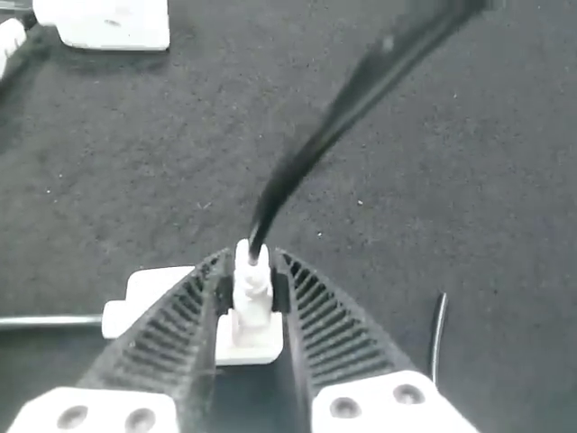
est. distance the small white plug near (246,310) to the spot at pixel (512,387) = 9.7 cm
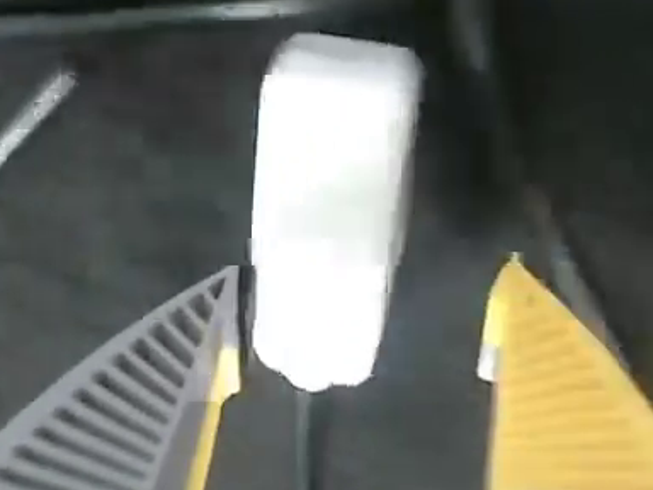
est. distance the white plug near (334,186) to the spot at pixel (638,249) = 5.5 cm
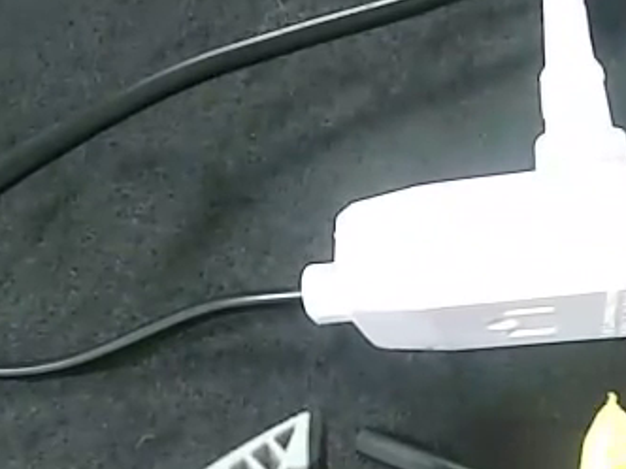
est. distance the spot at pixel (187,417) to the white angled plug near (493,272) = 7.2 cm
